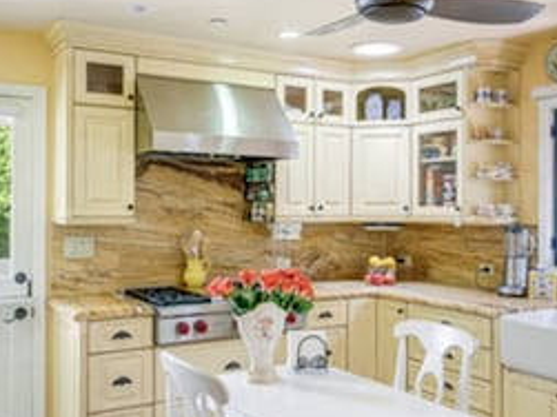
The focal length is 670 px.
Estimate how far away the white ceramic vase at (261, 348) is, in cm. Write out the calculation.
Edge pixels: (259, 305), (274, 381)
Actual size ≈ 29.7 cm
Size in the image = √((274 − 259)² + (381 − 305)²) = 77 px
Distance from the camera = focal length × actual size / size in the image = 670 × 29.7 / 77 = 258.4 cm
